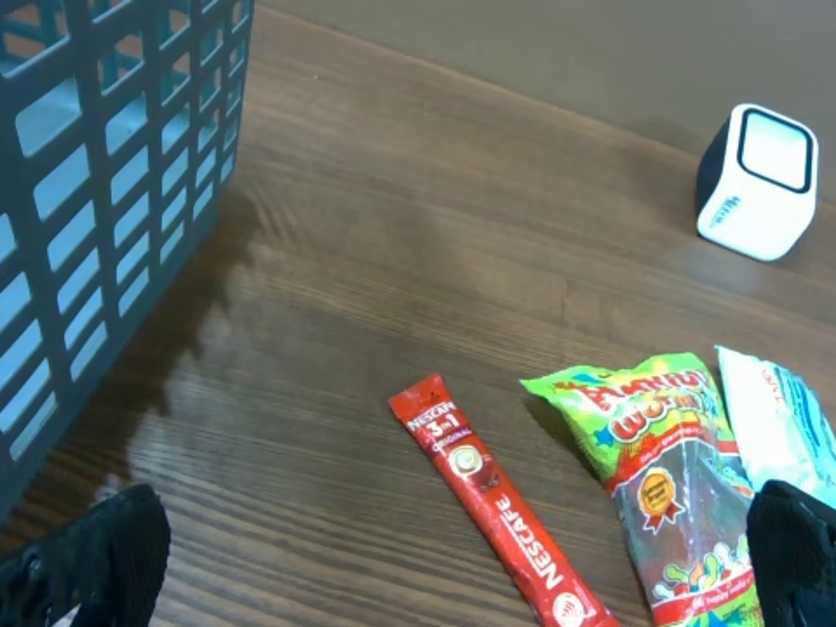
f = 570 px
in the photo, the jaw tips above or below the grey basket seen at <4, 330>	below
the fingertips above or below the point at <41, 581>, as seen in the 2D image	above
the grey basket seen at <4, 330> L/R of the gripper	left
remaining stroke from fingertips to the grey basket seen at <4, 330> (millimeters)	76
